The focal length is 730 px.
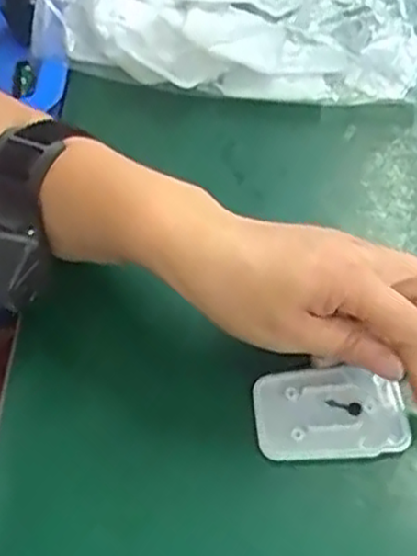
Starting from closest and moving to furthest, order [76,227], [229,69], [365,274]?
[365,274], [76,227], [229,69]

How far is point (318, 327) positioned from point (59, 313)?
13.6cm

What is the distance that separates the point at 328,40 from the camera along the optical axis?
0.486m

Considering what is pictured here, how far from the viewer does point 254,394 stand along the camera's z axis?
351 millimetres

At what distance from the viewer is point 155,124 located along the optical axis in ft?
1.573

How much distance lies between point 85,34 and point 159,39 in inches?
2.44

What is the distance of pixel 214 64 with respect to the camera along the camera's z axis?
1.525ft

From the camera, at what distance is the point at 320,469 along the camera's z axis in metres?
0.336

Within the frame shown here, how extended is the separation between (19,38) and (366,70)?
0.375m

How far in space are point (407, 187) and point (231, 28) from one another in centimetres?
16.2

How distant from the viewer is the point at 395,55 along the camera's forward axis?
1.532 ft

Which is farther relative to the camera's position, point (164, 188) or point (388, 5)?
point (388, 5)

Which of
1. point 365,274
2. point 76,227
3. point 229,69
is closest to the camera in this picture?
point 365,274

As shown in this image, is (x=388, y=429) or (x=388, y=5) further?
(x=388, y=5)

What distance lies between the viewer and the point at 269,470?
339mm

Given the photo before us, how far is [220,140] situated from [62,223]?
17.4cm

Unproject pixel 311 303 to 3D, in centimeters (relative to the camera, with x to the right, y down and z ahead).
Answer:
(4.4, 1.1, 30.9)

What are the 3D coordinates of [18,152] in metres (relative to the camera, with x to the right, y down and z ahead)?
(-0.090, -0.060, 0.344)

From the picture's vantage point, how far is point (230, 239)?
31.7 centimetres

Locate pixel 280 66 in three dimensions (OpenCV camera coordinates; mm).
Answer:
(47, -137, 464)

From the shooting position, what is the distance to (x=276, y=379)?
0.353 metres

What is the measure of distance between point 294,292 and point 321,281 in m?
0.012

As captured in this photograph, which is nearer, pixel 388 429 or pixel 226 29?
pixel 388 429
